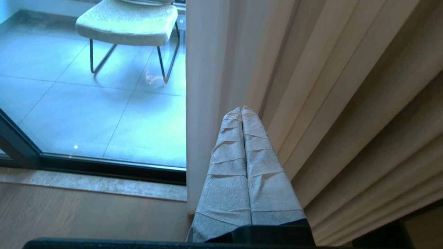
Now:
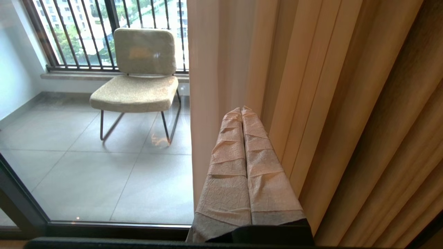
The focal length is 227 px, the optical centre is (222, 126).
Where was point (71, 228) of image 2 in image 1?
[64, 161]
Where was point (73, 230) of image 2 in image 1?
[67, 161]
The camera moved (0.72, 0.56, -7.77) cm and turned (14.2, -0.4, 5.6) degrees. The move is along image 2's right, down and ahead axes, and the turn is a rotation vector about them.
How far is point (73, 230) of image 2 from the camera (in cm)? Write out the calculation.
In image 1: (67, 161)
Lens distortion: small
Corrected for the turn = (67, 161) rotated by (-14.2, 0.4, -5.6) degrees = (64, 238)
Parallax in x = 64 - 73 = -9 px, too small to triangulate
Estimated depth ≈ 115.8 cm
